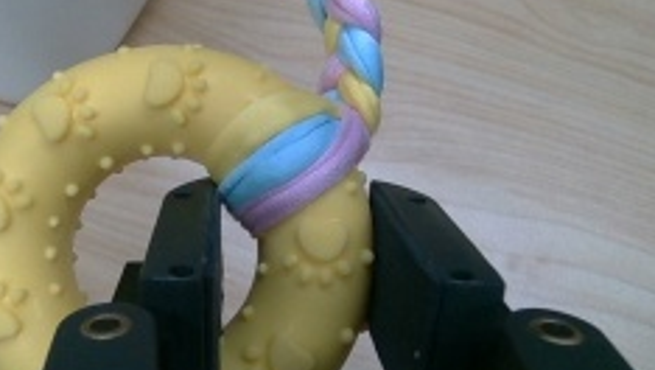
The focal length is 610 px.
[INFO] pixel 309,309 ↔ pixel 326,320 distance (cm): 0.3
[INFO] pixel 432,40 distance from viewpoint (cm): 27.6
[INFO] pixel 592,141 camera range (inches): 10.5
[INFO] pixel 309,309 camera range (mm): 92
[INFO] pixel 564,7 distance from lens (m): 0.295
